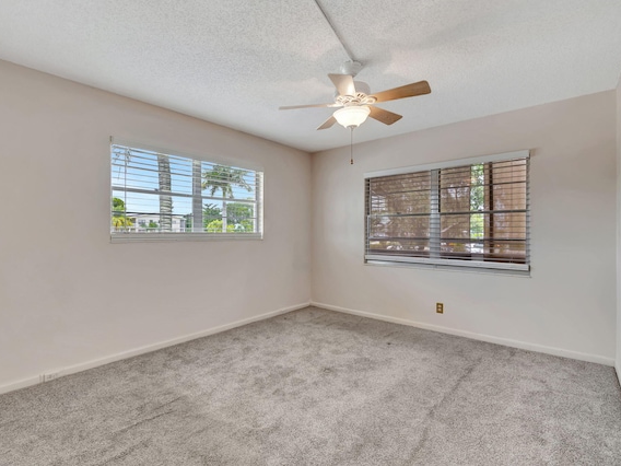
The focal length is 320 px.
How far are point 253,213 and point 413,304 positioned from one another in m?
2.38

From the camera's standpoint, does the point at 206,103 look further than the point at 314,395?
Yes

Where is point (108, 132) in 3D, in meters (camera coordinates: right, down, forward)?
(-1.84, -0.91, 2.89)

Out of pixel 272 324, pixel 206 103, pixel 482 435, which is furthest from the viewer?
pixel 272 324

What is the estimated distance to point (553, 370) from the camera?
287cm

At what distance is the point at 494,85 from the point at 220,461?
11.2 ft

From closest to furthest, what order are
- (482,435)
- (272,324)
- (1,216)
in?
(482,435)
(1,216)
(272,324)

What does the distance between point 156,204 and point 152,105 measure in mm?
983

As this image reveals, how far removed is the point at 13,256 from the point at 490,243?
4385mm

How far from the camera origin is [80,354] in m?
2.72

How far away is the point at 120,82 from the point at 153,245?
150cm

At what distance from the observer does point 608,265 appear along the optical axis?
2973mm

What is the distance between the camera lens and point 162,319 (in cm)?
330

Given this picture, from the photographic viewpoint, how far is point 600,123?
300 cm

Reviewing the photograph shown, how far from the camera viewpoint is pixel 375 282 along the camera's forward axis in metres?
4.48

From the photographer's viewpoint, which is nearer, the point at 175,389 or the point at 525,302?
the point at 175,389

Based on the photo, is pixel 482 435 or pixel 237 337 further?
pixel 237 337

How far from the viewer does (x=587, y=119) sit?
306 cm

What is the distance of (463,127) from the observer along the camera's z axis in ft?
12.3

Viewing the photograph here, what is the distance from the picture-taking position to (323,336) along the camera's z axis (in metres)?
3.70

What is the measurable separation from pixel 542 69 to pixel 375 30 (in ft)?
4.92

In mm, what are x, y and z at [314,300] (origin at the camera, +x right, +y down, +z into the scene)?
(51, 1069, 5161)

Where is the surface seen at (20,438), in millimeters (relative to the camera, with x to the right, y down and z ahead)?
(-1703, 1201, 1840)
